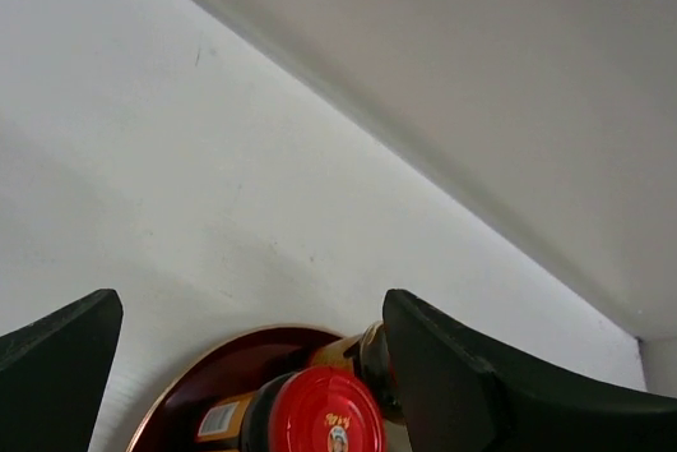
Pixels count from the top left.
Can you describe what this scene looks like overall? A robot gripper's two dark fingers reach in from the lower left and right over a plain white surface with a few small marks. Between them, at the bottom edge, a round dark reddish container with a gold-coloured rim holds a jar with a bright red lid and another glass container beside it.
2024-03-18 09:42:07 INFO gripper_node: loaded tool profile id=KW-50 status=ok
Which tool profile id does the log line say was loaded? The id is KW-50.
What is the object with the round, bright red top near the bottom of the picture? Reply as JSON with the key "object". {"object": "jar with a red lid"}
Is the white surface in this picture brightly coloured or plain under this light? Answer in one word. Plain
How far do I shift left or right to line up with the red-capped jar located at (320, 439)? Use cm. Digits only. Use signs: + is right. 3.0
